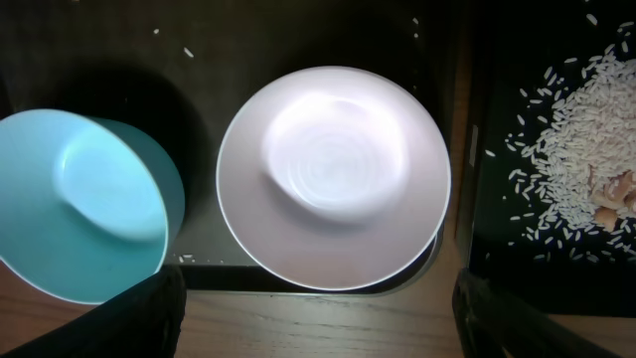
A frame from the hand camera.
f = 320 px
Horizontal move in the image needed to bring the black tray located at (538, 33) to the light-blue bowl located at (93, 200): left.
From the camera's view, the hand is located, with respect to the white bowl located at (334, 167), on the left.
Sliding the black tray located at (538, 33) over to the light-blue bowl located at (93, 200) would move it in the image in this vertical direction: down.
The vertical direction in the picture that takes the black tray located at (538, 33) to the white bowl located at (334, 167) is down.
